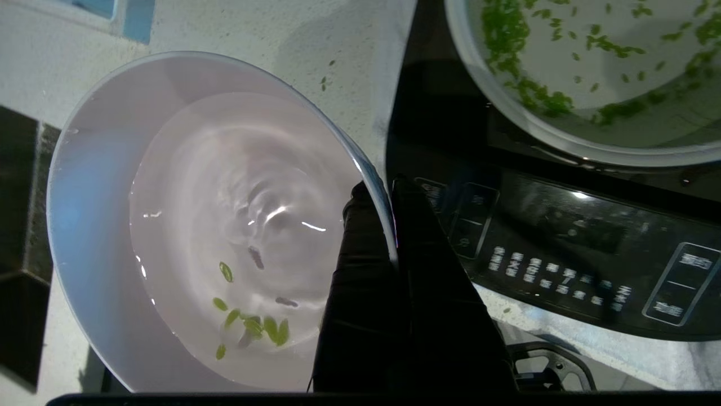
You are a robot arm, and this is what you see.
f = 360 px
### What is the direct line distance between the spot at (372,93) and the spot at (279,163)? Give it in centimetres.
29.1 cm.

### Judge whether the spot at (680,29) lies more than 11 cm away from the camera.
Yes.

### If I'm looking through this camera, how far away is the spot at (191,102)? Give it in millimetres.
141 mm.

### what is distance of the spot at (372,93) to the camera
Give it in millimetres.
412 mm.

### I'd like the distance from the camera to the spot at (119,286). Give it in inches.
5.9 in.

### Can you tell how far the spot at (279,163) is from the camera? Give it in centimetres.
14.7 cm.

